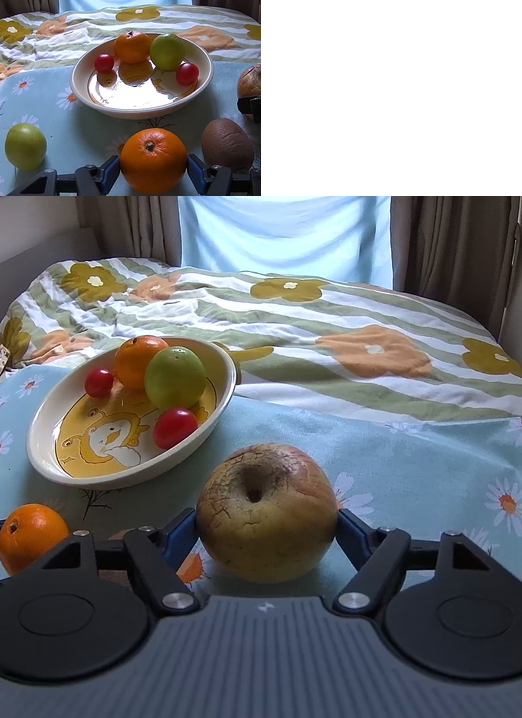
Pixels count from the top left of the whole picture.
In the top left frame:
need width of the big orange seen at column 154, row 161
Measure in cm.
Something like 5.1 cm.

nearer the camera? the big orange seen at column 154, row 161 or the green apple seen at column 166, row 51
It looks like the big orange is nearer.

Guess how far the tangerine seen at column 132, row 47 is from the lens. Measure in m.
About 0.266 m.

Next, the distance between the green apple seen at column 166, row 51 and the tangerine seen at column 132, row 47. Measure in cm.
About 5.4 cm.

